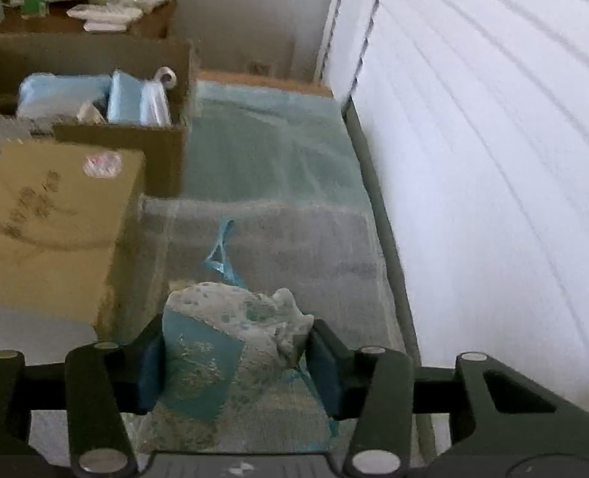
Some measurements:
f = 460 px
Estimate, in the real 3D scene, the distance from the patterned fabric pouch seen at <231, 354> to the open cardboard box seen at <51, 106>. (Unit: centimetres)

31.0 cm

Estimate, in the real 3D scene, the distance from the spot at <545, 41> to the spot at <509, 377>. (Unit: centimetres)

17.5 cm

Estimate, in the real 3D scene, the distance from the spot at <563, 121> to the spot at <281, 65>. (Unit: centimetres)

93.2 cm

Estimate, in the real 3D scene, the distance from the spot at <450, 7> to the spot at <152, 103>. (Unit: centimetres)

23.8 cm

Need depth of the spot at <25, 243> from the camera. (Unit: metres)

0.197 m

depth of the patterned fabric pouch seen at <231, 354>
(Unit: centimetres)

11.8 cm

